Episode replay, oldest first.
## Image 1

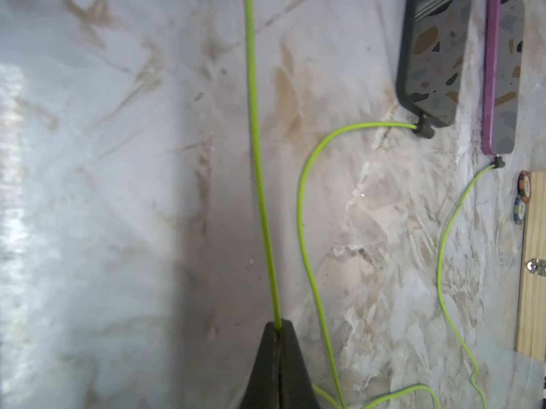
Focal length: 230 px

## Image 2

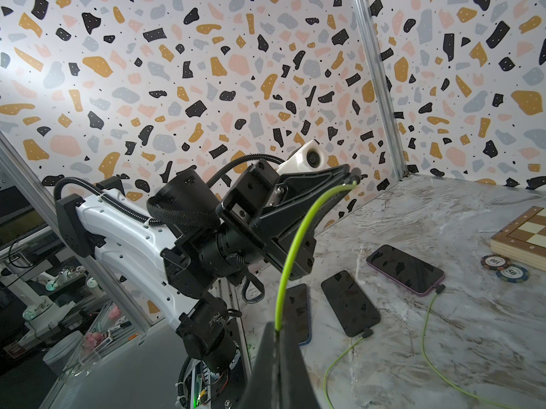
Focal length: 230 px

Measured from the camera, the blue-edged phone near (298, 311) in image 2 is 50 centimeters away.
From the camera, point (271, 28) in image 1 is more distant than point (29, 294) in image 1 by 3 centimeters.
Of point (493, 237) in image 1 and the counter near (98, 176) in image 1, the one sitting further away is point (493, 237) in image 1.
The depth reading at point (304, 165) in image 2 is 26 centimeters.
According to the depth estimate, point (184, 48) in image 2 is 63 centimeters from the camera.
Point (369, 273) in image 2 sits 52 centimeters from the camera.
